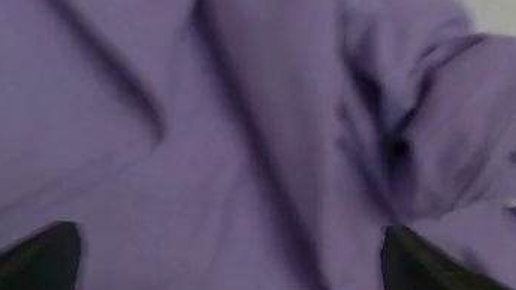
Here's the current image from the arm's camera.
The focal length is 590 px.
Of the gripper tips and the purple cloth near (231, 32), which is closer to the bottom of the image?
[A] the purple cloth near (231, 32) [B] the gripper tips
B
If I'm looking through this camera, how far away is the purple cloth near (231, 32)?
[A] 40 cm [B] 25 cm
B
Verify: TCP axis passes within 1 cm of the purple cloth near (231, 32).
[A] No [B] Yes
A
